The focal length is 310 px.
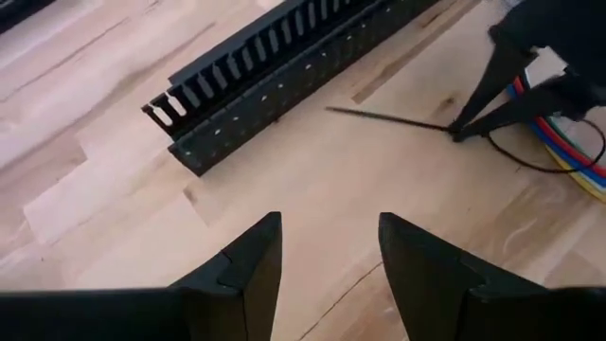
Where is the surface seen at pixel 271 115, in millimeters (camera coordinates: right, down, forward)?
(-28, -48, 252)

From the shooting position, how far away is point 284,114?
0.867ft

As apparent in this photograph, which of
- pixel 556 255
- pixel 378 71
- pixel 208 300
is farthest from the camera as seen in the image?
pixel 378 71

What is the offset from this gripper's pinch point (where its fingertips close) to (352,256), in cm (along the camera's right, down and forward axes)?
(2.3, 3.9, 10.4)

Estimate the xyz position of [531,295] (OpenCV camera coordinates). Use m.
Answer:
(0.033, 0.018, 0.045)

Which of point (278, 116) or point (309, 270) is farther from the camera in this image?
point (278, 116)

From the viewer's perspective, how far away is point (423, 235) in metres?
0.08

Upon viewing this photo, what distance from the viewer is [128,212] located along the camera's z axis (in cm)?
23.8

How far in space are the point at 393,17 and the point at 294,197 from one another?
179 mm

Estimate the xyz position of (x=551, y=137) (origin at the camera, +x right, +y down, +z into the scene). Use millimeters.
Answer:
(183, -26, 225)

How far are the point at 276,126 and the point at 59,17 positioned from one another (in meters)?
0.29

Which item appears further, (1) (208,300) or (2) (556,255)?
(2) (556,255)

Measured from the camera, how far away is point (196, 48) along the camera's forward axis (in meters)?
0.30

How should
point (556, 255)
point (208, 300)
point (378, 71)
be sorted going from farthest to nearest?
point (378, 71), point (556, 255), point (208, 300)

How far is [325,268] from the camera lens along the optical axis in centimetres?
21.2

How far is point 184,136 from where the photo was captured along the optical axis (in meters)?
0.21

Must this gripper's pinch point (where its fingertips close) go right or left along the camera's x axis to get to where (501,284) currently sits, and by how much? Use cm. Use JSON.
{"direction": "right", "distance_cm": 2.8}

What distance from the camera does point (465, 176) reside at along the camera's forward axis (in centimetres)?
23.0

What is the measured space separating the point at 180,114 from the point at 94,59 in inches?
5.11

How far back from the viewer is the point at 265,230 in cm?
8.6

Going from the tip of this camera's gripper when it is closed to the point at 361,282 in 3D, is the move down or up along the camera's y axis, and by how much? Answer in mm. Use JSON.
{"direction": "down", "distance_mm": 55}

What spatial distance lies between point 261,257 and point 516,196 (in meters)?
0.22

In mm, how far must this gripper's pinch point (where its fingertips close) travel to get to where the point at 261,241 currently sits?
37

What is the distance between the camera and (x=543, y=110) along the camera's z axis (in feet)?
0.64

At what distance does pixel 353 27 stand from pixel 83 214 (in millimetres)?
260

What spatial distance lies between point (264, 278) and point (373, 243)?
15.4 cm
